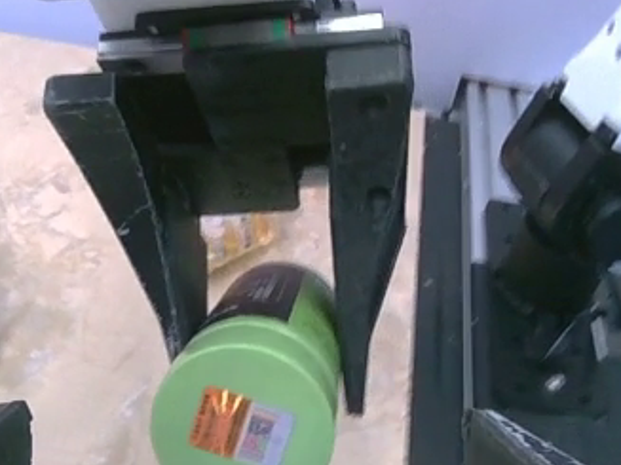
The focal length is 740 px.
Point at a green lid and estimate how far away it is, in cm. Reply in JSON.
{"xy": [245, 401], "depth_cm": 19.1}
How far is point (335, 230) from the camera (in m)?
0.223
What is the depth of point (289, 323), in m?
0.208
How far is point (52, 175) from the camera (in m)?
0.563
